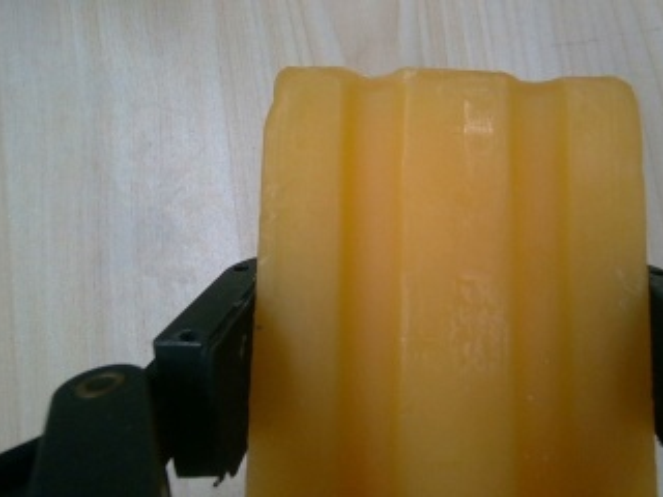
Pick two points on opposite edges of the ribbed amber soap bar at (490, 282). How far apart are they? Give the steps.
Real span ≈ 6.5 cm
Endpoints: (260, 282), (645, 282)
Apparent span = 645 - 260 = 385 px
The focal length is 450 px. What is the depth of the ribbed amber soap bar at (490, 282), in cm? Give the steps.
Distance = focal length × real span / apparent span = 450 × 6.5 / 385 = 7.6 cm
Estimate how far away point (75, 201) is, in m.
0.167
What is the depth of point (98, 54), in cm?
17.4
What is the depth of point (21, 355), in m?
0.160
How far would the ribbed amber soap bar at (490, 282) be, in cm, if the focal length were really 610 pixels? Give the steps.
Distance = focal length × real span / apparent span = 610 × 6.5 / 385 = 10.3 cm
